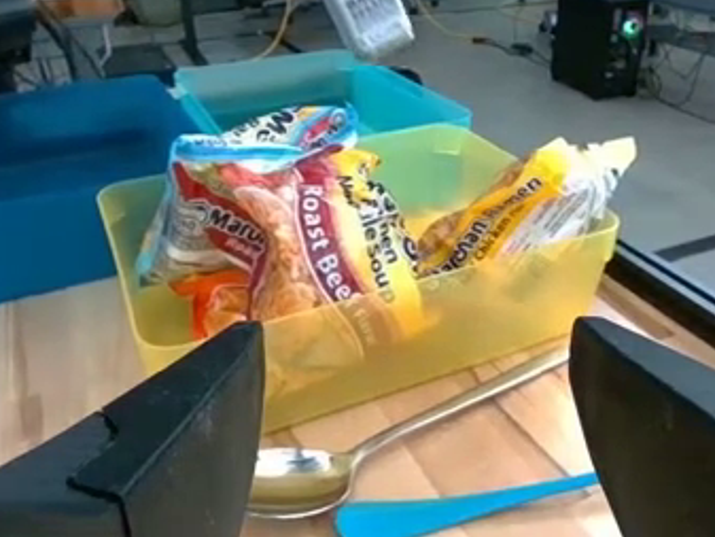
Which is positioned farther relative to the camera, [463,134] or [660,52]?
[660,52]

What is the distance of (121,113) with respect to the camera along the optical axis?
64.0cm

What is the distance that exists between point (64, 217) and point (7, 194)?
0.194m

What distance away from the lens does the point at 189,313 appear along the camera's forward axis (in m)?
0.387

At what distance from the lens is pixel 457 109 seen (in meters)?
0.526

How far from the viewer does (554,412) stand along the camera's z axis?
33.7 cm

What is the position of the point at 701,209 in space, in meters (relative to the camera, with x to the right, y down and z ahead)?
(1.146, -0.199, 2.270)

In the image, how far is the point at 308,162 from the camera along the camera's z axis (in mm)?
322

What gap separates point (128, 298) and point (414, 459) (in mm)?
152

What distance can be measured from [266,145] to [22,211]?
171mm

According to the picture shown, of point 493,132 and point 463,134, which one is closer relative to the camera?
point 463,134

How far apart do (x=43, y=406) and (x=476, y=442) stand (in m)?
0.218

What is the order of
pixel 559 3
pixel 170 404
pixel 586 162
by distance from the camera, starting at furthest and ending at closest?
pixel 559 3, pixel 586 162, pixel 170 404

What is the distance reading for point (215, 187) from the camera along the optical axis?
1.020ft

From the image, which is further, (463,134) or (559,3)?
(559,3)

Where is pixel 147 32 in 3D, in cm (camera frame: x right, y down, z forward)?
(-124.9, -140.4, 406.9)

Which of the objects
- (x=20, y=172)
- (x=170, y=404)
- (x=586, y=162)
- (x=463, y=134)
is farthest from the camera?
(x=20, y=172)

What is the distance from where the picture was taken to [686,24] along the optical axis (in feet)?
10.482

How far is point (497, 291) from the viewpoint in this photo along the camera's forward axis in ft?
1.103

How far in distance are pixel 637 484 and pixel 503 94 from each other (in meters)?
3.473

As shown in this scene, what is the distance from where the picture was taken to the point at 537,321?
0.365 m

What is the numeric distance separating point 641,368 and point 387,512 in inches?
8.72

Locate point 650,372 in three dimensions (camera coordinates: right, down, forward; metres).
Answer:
(0.036, 0.013, 0.084)
